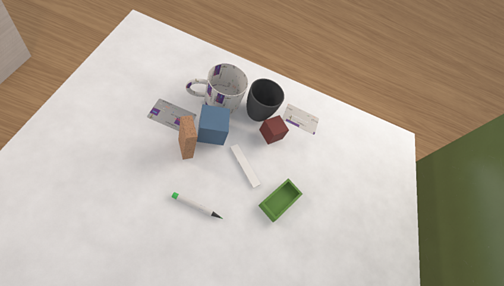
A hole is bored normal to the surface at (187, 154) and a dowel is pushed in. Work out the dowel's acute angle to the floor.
0 degrees

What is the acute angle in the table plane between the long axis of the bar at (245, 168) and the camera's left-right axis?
59 degrees

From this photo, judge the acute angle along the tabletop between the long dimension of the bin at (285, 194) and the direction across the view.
43 degrees

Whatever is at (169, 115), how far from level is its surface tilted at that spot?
0 degrees

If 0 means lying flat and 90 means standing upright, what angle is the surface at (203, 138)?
90 degrees

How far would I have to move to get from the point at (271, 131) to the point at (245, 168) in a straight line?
4 inches

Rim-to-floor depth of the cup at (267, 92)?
3 inches

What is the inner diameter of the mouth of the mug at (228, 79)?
3 inches

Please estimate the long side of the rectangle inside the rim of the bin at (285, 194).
3 inches

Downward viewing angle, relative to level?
57 degrees

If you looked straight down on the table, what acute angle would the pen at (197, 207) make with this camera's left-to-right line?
22 degrees

